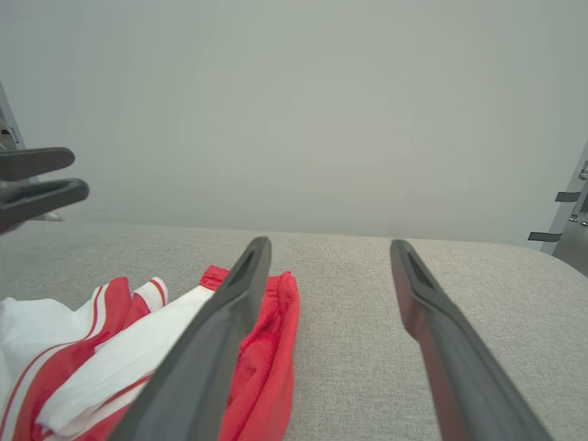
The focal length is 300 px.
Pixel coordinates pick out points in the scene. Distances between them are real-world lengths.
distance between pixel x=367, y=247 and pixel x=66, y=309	34.5 cm
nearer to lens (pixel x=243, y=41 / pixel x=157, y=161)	pixel x=243, y=41
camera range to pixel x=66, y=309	28.8 cm
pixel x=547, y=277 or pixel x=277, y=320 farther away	pixel x=547, y=277
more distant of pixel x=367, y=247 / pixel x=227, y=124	pixel x=227, y=124
